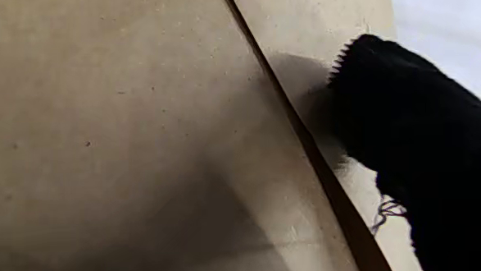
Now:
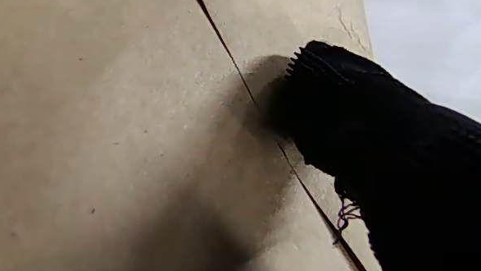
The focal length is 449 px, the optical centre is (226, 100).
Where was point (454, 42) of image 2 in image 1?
hidden
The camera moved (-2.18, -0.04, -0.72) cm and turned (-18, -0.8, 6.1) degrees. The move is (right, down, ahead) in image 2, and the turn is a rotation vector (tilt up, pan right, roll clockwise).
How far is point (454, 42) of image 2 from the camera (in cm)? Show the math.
Same point in image 1: hidden, so can't triangulate
Depth ≈ 55.0 cm
